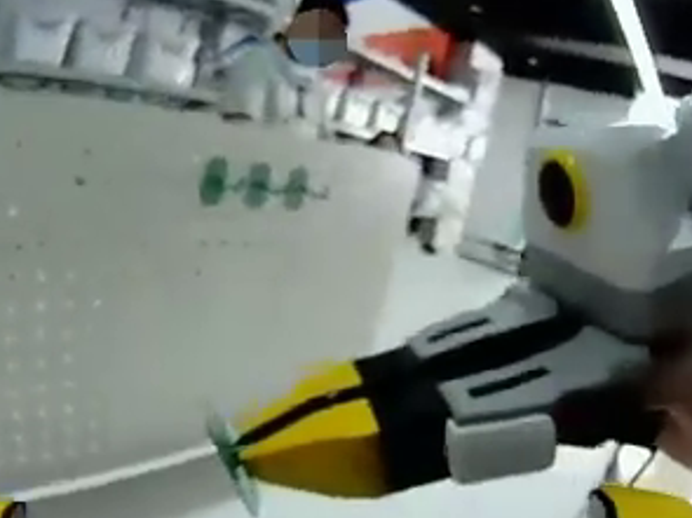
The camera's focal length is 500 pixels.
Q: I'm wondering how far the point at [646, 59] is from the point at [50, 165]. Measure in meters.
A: Around 4.751 metres
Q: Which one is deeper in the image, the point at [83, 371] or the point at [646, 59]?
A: The point at [646, 59]
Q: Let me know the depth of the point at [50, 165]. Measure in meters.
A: Around 0.320 metres
